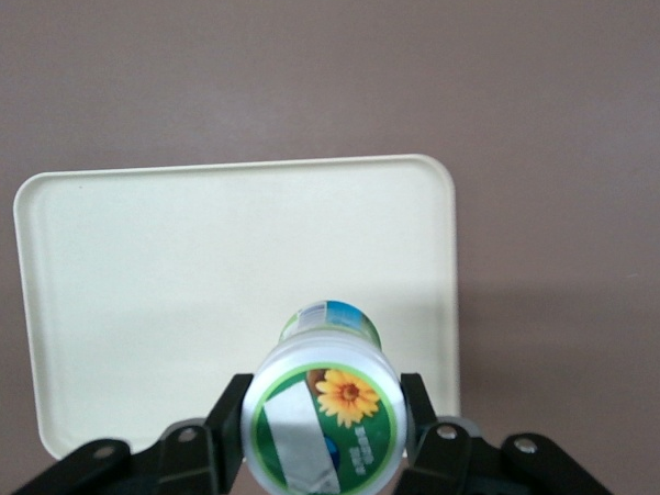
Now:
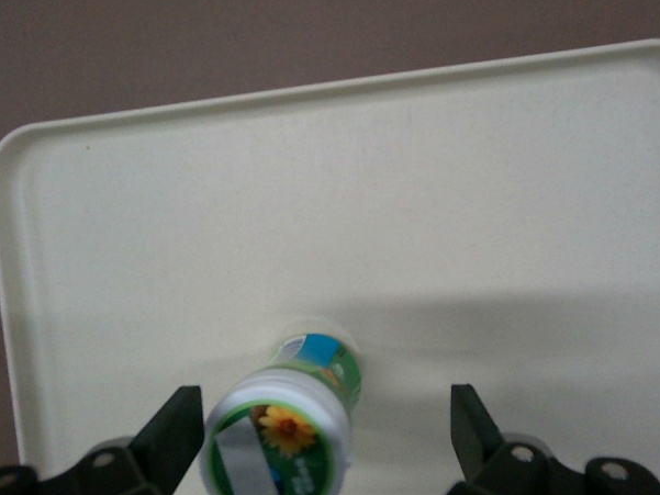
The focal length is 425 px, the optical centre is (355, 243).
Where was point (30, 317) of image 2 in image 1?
[32, 295]
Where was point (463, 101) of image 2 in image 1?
[305, 181]
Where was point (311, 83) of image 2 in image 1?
[216, 163]
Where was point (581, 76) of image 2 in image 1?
[373, 172]
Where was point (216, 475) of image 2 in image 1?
moved
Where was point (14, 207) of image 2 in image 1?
[23, 225]
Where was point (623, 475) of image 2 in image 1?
on the gripper
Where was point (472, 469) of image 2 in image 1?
on the gripper
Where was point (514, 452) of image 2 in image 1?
on the gripper
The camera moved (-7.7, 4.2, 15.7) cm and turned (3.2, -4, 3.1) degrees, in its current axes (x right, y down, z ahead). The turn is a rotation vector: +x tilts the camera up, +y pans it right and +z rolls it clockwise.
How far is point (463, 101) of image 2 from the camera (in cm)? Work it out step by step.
Same point in image 1: (305, 181)
Lens distortion: small
With the camera's turn undone = (305, 181) rotated by (-3.2, 4, -3.1) degrees = (333, 207)
Shift in x = 333 − 463 = -130 px
Pixels from centre = 333 − 355 = -22 px
Depth = (focal length × move right − pixels from centre × move ahead) / shift = (425 × (-7.7) − (-22) × 15.7) / (-130) = (-3272.5 − (-345.4)) / (-130) = -2927.1 / (-130) = 22.5 cm
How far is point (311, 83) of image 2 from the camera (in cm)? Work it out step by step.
Same point in image 1: (216, 163)
Lens distortion: small
With the camera's turn undone = (216, 163) rotated by (-3.2, 4, -3.1) degrees = (246, 195)
Shift in y = 195 − 83 = 112 px
Pixels from centre = 195 − 243 = -48 px
Depth = (focal length × move down − pixels from centre × move ahead) / shift = (425 × 4.2 − (-48) × 15.7) / 112 = (1785 − (-753.6)) / 112 = 2538.6 / 112 = 22.7 cm
